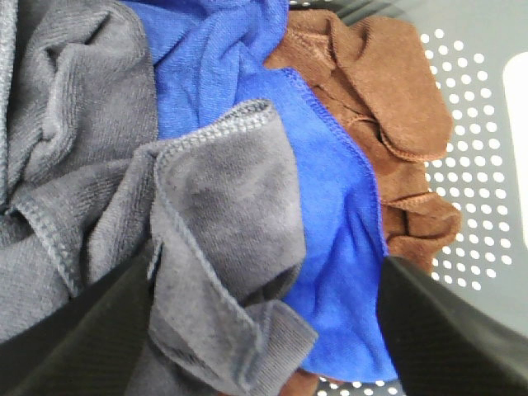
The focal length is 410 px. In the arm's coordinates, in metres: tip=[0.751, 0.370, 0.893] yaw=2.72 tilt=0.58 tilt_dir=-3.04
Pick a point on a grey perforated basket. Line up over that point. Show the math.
Grey perforated basket: pixel (479, 82)
Where the gripper would land: (187, 241)
Offset right in the picture ≈ 0.175 m
Offset up in the picture ≈ 0.082 m
Picture right, in the arm's axes = (cos(yaw), sin(yaw)) = (cos(2.72), sin(2.72)) = (-0.912, 0.409)
Picture up, in the arm's axes = (-sin(yaw), cos(yaw)) = (-0.409, -0.912)
Move = offset right * picture right + offset up * picture up = 0.175 * (-0.912, 0.409) + 0.082 * (-0.409, -0.912) = (-0.193, -0.003) m
New position = tip + move = (0.751, 0.370) + (-0.193, -0.003) = (0.558, 0.367) m
Distance to move = sqrt((-0.193)^2 + (-0.003)^2) = 0.193 m
Lined up already (within 0.02 m)? 0.193 >= 0.02, so no
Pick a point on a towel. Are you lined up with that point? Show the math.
Towel: pixel (214, 206)
Where the gripper would land: (187, 241)
Offset right in the picture ≈ 0.013 m
Offset up in the picture ≈ 0.015 m
Picture right, in the arm's axes = (cos(yaw), sin(yaw)) = (cos(2.72), sin(2.72)) = (-0.912, 0.409)
Picture up, in the arm's axes = (-sin(yaw), cos(yaw)) = (-0.409, -0.912)
Move = offset right * picture right + offset up * picture up = 0.013 * (-0.912, 0.409) + 0.015 * (-0.409, -0.912) = (-0.018, -0.008) m
New position = tip + move = (0.751, 0.370) + (-0.018, -0.008) = (0.733, 0.362) m
Distance to move = sqrt((-0.018)^2 + (-0.008)^2) = 0.01970 m
Lined up (within 0.02 m)? 0.01970 < 0.02, so yes
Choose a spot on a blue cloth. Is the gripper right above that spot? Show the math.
Blue cloth: pixel (330, 206)
Where the gripper would land: (187, 241)
Offset right in the picture ≈ 0.112 m
Offset up in the picture ≈ 0.003 m
Picture right, in the arm's axes = (cos(yaw), sin(yaw)) = (cos(2.72), sin(2.72)) = (-0.912, 0.409)
Picture up, in the arm's axes = (-sin(yaw), cos(yaw)) = (-0.409, -0.912)
Move = offset right * picture right + offset up * picture up = 0.112 * (-0.912, 0.409) + 0.003 * (-0.409, -0.912) = (-0.103, 0.043) m
New position = tip + move = (0.751, 0.370) + (-0.103, 0.043) = (0.648, 0.413) m
Distance to move = sqrt((-0.103)^2 + 0.043^2) = 0.112 m
Lined up (within 0.02 m)? 0.112 >= 0.02, so no
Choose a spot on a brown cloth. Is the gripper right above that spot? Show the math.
Brown cloth: pixel (379, 90)
Where the gripper would land: (187, 241)
Offset right in the picture ≈ 0.132 m
Offset up in the picture ≈ 0.077 m
Picture right, in the arm's axes = (cos(yaw), sin(yaw)) = (cos(2.72), sin(2.72)) = (-0.912, 0.409)
Picture up, in the arm's axes = (-sin(yaw), cos(yaw)) = (-0.409, -0.912)
Move = offset right * picture right + offset up * picture up = 0.132 * (-0.912, 0.409) + 0.077 * (-0.409, -0.912) = (-0.152, -0.016) m
New position = tip + move = (0.751, 0.370) + (-0.152, -0.016) = (0.599, 0.354) m
Distance to move = sqrt((-0.152)^2 + (-0.016)^2) = 0.153 m
Lined up (within 0.02 m)? 0.153 >= 0.02, so no
